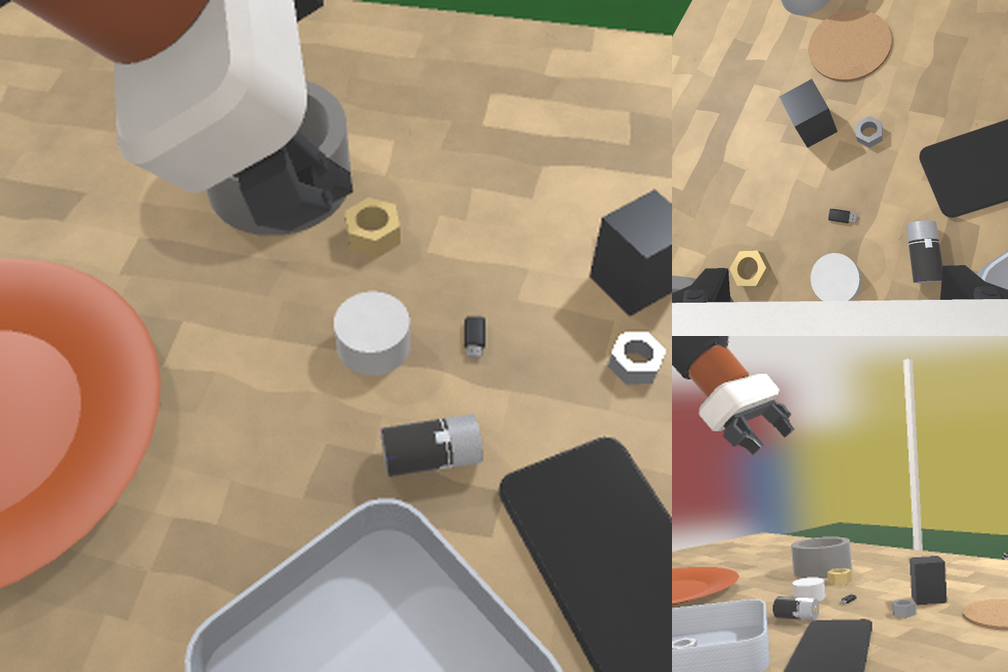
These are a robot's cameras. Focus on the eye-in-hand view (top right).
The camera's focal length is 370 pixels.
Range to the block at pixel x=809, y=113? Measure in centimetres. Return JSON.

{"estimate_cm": 35.1}

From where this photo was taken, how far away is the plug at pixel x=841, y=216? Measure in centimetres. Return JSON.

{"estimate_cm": 36.0}

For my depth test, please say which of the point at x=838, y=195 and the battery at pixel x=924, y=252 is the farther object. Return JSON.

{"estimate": "point at x=838, y=195"}

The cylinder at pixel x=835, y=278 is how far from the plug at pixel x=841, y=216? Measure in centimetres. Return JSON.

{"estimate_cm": 6.0}

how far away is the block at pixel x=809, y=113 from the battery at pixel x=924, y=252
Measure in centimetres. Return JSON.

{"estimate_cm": 16.0}

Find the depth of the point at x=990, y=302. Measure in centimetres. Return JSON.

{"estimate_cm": 8.1}

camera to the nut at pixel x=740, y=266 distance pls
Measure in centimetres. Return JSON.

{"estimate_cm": 35.6}

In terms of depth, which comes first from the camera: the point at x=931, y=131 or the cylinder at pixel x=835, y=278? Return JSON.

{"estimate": "cylinder at pixel x=835, y=278"}

